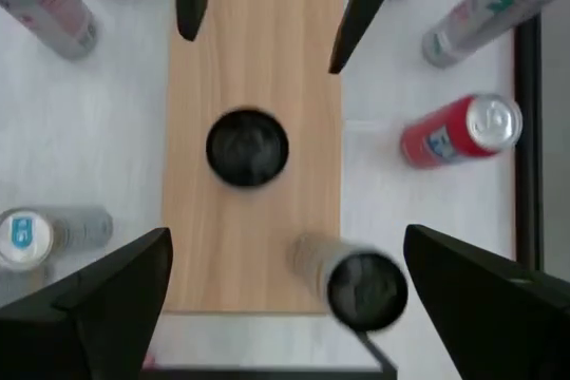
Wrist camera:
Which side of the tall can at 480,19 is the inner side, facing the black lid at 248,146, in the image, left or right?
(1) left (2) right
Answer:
1
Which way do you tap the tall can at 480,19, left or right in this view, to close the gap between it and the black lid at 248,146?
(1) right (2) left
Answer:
2
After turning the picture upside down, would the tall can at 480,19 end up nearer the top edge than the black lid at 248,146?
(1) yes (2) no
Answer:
2
